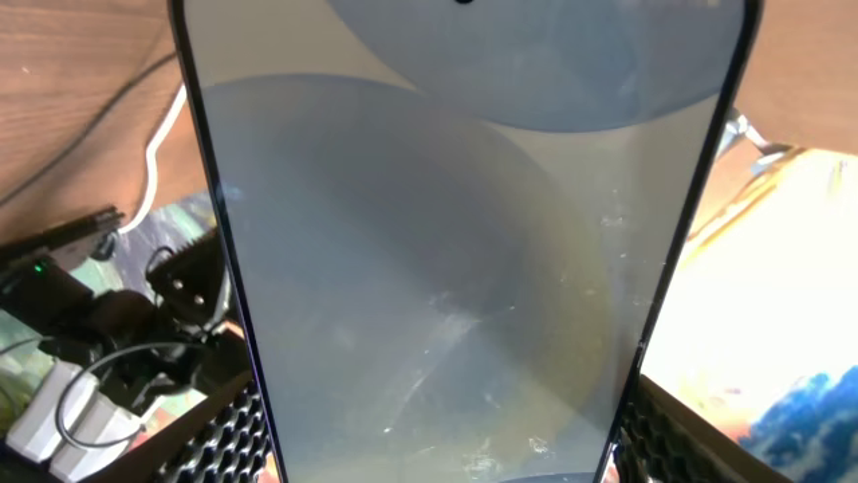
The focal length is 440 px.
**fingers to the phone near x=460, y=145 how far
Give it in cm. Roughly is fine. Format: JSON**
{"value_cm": 6}

